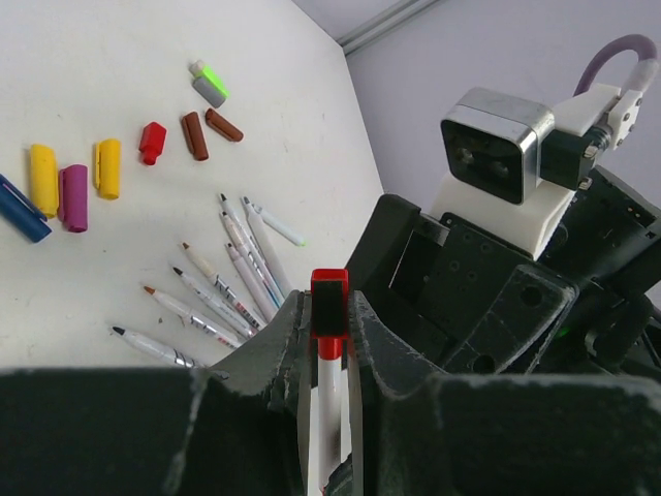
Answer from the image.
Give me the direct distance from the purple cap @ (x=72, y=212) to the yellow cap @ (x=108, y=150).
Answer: around 2.2 inches
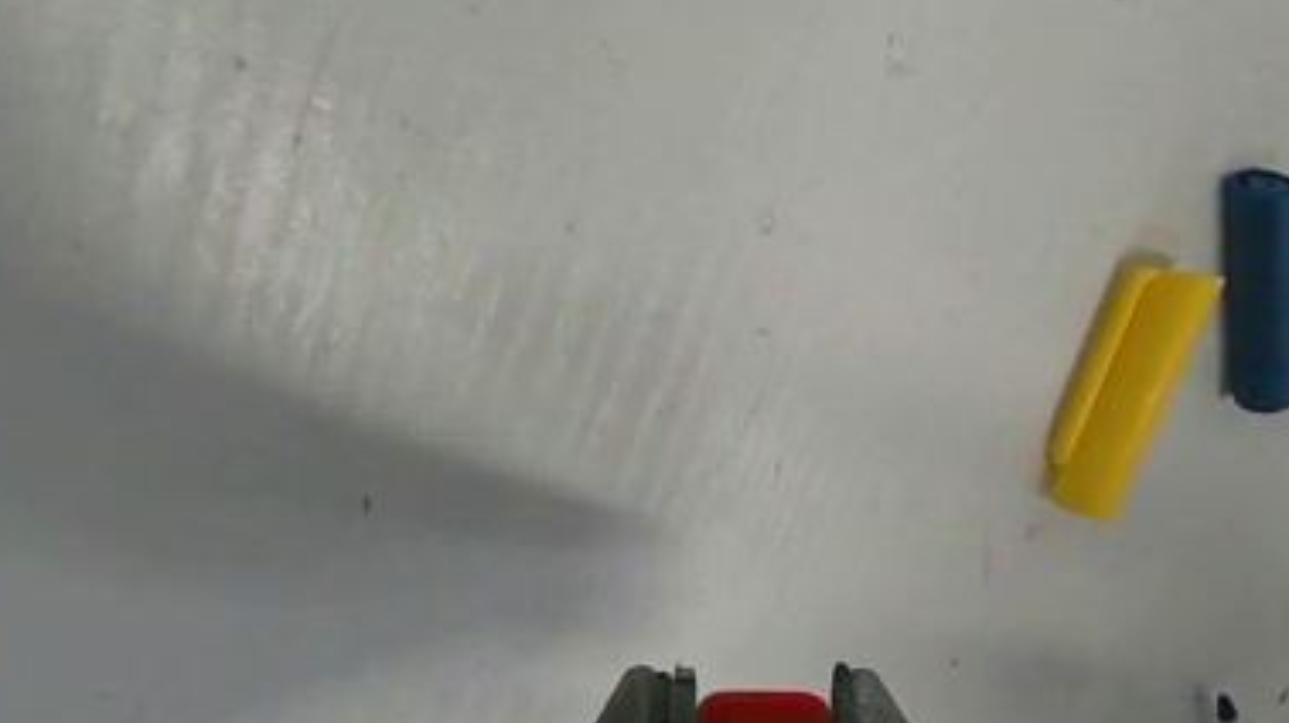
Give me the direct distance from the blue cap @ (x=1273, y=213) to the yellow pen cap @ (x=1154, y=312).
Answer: around 1.1 inches
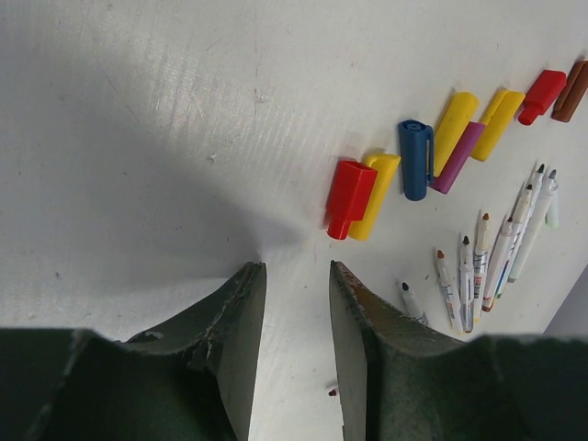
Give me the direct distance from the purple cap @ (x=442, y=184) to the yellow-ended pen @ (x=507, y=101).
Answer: around 2.4 inches
